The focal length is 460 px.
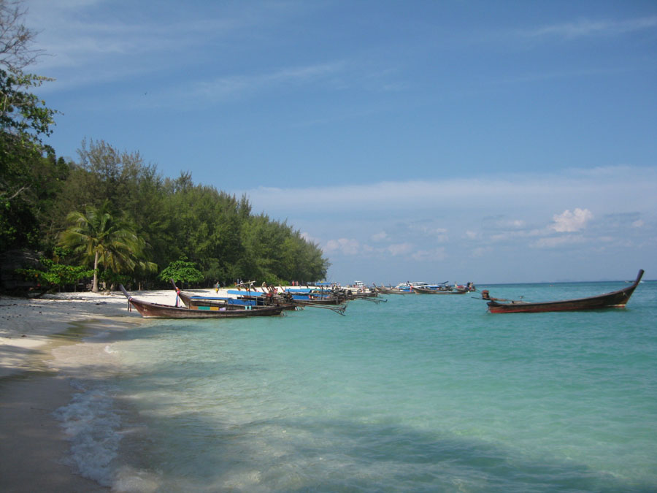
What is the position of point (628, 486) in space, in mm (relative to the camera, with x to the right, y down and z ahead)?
(3808, 3043, 5867)

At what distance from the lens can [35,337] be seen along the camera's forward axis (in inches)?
551

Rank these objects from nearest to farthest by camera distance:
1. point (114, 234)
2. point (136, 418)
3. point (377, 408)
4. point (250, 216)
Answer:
point (136, 418) → point (377, 408) → point (114, 234) → point (250, 216)

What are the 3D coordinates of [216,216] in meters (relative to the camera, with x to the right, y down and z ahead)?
(-13.62, -3.64, 56.12)

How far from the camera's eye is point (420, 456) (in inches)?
261

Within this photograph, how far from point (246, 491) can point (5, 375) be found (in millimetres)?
6085

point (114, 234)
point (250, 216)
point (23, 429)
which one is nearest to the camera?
point (23, 429)

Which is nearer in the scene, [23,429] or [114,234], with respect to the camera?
[23,429]

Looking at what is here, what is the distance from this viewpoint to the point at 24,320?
16.6 metres

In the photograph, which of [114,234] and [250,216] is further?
[250,216]

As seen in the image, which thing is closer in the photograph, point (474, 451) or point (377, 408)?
point (474, 451)

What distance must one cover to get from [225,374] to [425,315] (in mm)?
27789

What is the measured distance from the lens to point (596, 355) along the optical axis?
16.7m

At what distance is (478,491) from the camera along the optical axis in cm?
549

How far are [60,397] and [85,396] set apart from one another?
533mm

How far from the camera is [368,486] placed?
5.49m

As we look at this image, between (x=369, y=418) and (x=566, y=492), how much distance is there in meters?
3.56

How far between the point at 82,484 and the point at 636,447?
7.84m

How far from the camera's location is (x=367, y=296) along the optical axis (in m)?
61.0

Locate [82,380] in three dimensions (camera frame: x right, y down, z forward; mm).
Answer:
(-5091, 2775, 9539)

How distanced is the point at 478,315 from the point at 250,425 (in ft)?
110

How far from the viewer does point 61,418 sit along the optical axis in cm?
677

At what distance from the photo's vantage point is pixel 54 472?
4.86 m
